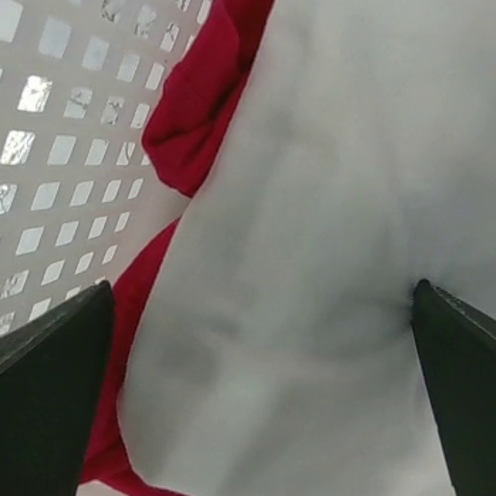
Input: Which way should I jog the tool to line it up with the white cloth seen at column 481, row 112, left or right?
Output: Right.
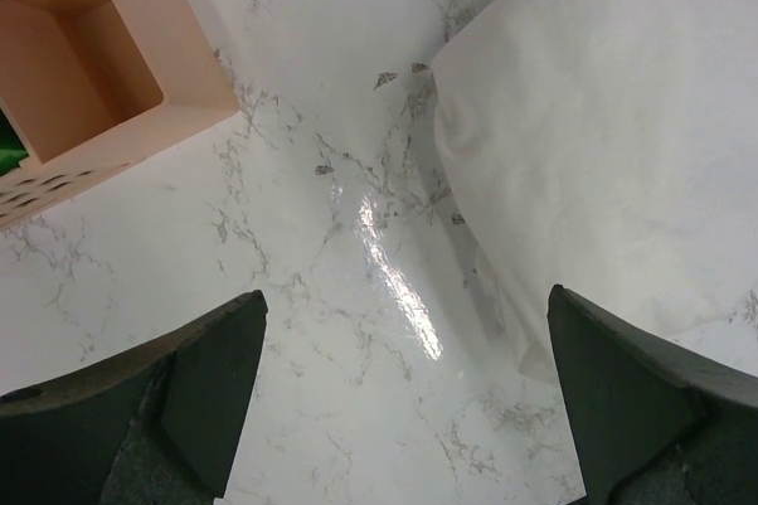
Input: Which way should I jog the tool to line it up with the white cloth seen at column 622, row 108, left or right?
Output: Right.
